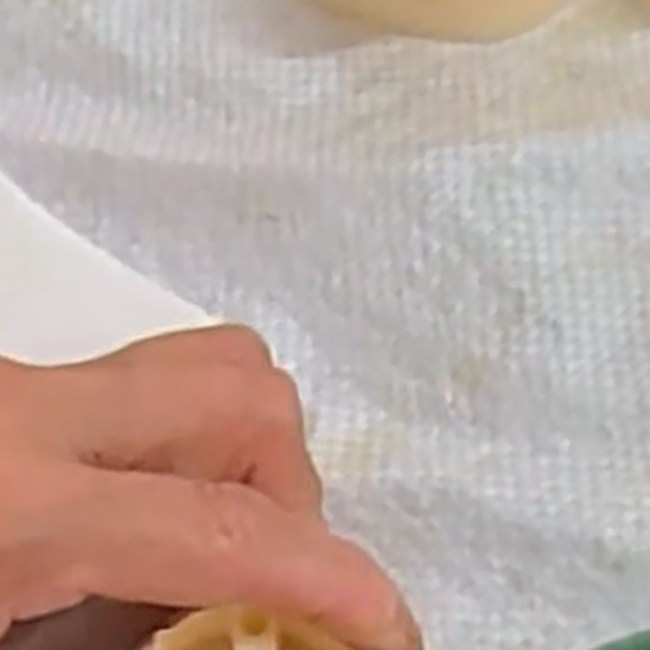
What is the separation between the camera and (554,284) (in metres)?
0.27

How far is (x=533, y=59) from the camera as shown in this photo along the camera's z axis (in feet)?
1.01

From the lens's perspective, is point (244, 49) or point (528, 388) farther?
point (244, 49)

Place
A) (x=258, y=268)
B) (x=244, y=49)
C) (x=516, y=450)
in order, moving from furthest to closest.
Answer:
(x=244, y=49) → (x=258, y=268) → (x=516, y=450)

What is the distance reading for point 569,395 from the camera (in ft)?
0.85

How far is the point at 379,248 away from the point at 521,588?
0.08 metres

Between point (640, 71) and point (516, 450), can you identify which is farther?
point (640, 71)

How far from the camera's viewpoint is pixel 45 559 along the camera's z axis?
19.1 centimetres

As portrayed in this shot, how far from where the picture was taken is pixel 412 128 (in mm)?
294

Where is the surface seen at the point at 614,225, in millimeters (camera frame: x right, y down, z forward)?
(59, -20, 278)

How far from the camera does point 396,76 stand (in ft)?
1.01

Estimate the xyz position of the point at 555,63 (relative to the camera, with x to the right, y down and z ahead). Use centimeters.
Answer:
(5.1, -5.8, 30.6)

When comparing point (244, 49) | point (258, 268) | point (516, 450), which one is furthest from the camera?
point (244, 49)

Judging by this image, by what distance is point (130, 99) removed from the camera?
0.31m

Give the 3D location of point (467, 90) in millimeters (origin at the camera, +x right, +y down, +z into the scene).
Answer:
(31, -51, 303)

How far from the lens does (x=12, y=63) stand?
31.7 centimetres

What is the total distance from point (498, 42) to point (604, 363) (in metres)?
0.09

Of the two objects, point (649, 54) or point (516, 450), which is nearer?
point (516, 450)

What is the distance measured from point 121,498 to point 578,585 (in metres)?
0.09

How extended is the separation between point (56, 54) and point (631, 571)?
0.17 metres

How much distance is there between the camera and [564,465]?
0.25 m

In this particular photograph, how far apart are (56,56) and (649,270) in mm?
142

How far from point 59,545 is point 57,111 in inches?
5.61
